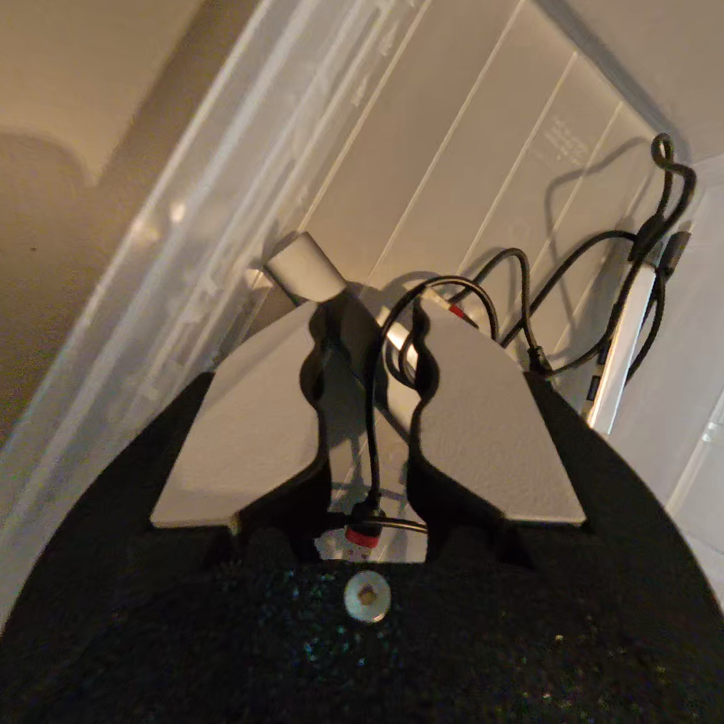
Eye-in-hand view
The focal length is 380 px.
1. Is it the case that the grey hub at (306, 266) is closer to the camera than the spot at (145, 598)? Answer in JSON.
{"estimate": false}
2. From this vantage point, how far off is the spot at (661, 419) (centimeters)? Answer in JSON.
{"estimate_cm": 17.3}
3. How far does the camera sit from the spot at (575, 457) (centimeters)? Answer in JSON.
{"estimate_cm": 7.2}
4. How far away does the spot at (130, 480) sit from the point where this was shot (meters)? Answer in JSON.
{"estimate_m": 0.070}
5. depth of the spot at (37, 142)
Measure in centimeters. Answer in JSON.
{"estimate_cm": 12.2}
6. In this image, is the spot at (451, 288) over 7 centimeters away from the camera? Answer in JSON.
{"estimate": true}
